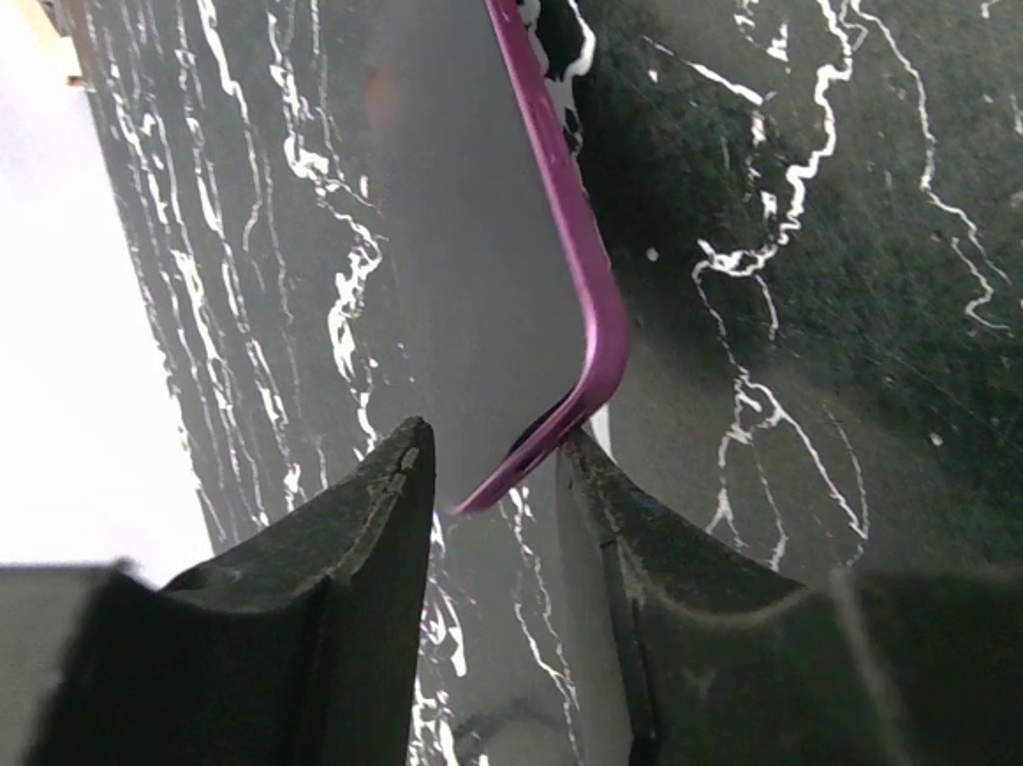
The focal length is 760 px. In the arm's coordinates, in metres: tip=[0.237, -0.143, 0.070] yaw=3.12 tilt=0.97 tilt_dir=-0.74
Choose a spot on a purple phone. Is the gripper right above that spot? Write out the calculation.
Purple phone: at (467, 212)
Spot straight below the gripper: (656, 380)
Gap right in the picture ≈ -0.043 m
Gap up in the picture ≈ 0.038 m
Picture right, in the arm's axes = (cos(yaw), sin(yaw)) = (cos(3.12), sin(3.12)) = (-1.000, 0.022)
Picture up, in the arm's axes = (-sin(yaw), cos(yaw)) = (-0.022, -1.000)
Move = gap right · picture right + gap up · picture up = -0.043 · (-1.000, 0.022) + 0.038 · (-0.022, -1.000) = (0.042, -0.039) m
New position = tip + move = (0.237, -0.143) + (0.042, -0.039) = (0.279, -0.182) m
Length of the move = √(0.042² + (-0.039)²) = 0.057 m
Lined up (within 0.02 m)? 0.057 ≥ 0.02, so no
